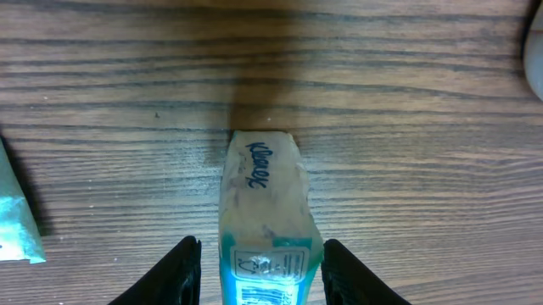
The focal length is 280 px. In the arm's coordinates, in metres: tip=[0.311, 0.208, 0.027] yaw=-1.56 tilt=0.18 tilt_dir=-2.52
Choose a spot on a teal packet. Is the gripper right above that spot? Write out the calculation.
Teal packet: pixel (270, 241)
Going straight down, the gripper lands at: (261, 189)
Offset right in the picture ≈ -0.001 m
Offset up in the picture ≈ 0.021 m (measured in the arm's xy plane; from this camera angle, the point appears below the landing spot)
Picture right, in the arm's axes = (cos(yaw), sin(yaw)) = (cos(-1.56), sin(-1.56)) = (0.011, -1.000)
Picture up, in the arm's axes = (-sin(yaw), cos(yaw)) = (1.000, 0.011)
Move = offset right · picture right + offset up · picture up = -0.001 · (0.011, -1.000) + 0.021 · (1.000, 0.011) = (0.021, 0.001) m
Target = tip + move = (0.311, 0.208) + (0.021, 0.001) = (0.332, 0.209) m
Length of the move = √(0.021² + 0.001²) = 0.021 m
Lined up (within 0.02 m)? 0.021 ≥ 0.02, so no
